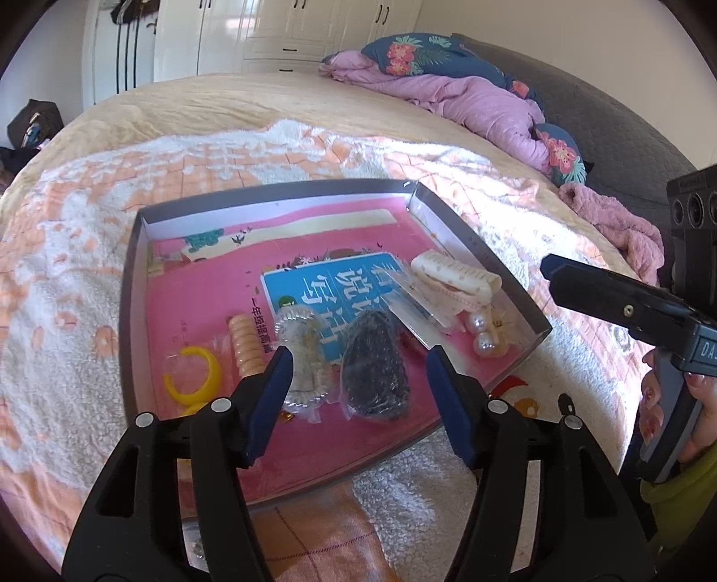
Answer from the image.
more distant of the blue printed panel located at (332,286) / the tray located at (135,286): The blue printed panel
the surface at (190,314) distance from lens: 0.166 m
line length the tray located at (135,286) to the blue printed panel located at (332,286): 0.151 m
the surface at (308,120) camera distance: 0.504 m
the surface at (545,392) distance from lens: 0.193 m
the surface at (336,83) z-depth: 1.086 m
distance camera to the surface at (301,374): 0.141 m
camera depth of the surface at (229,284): 0.190 m
